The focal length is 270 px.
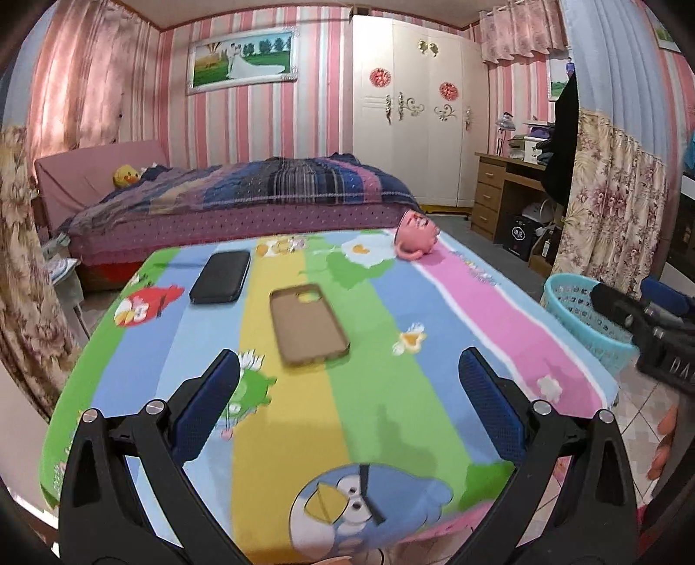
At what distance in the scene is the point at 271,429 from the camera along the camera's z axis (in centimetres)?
19.9

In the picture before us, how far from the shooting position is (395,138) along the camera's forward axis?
236.6 cm

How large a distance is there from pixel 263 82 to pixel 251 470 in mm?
3320

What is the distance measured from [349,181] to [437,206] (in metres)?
1.847

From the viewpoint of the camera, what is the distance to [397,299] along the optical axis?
0.382 metres

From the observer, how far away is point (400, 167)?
251.1 cm

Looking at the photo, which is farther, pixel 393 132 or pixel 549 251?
pixel 393 132

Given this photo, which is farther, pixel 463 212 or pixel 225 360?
pixel 463 212

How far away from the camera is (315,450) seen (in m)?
0.184

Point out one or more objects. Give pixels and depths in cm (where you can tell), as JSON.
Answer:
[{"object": "black phone", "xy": [222, 277], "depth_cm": 40.0}, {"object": "colourful tablecloth", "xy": [369, 391], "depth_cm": 24.0}, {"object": "bed", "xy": [243, 204], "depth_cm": 112.6}, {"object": "basket", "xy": [577, 313]}, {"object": "pink piggy bank", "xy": [417, 236], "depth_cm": 48.9}, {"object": "brown phone case", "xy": [309, 324], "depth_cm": 32.5}]

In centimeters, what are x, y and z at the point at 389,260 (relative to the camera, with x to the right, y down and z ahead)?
(7.9, -3.1, 49.4)

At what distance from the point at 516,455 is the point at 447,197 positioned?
3.014 meters

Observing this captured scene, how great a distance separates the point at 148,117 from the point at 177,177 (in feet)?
3.896

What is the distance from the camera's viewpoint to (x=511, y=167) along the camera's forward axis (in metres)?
1.713

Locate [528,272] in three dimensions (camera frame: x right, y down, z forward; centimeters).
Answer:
(126.8, -3.1, 157.0)

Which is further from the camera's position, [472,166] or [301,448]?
[472,166]

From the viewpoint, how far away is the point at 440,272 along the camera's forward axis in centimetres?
45.1

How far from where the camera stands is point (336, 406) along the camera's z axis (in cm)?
22.5
